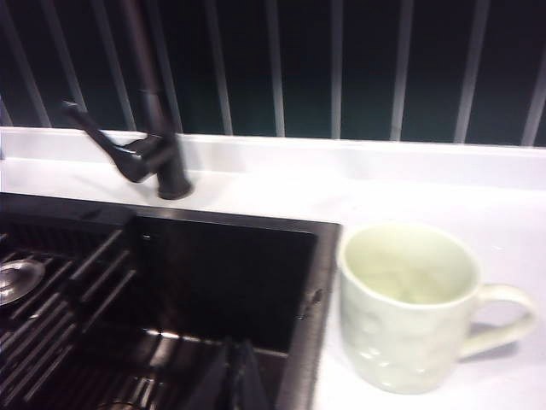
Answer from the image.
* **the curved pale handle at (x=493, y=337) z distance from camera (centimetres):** 27
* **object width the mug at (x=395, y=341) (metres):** 0.11
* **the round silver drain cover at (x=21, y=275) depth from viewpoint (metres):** 0.49
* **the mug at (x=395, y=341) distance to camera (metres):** 0.24
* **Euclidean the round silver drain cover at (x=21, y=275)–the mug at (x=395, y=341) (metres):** 0.47
